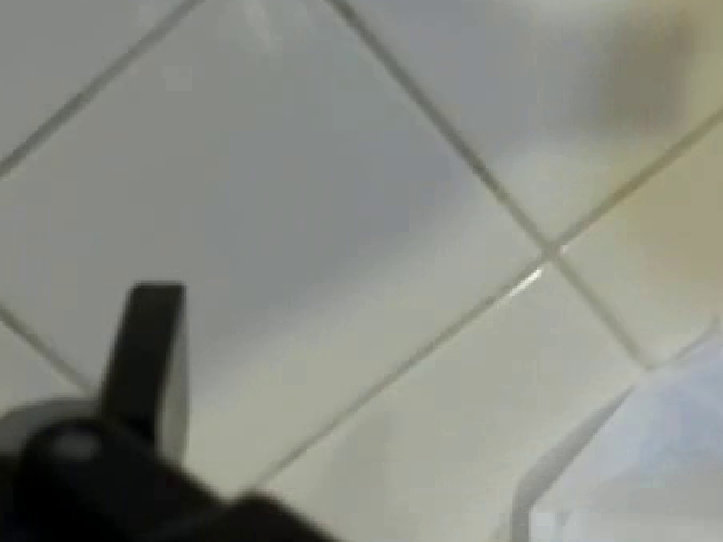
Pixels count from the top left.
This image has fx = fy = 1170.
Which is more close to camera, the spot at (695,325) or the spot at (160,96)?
the spot at (160,96)

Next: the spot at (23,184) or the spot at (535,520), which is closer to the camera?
the spot at (23,184)

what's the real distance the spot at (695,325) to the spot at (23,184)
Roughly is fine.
18 centimetres

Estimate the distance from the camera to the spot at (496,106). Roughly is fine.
29 centimetres

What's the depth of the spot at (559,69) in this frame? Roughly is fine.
29 centimetres

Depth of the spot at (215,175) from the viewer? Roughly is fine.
28 centimetres

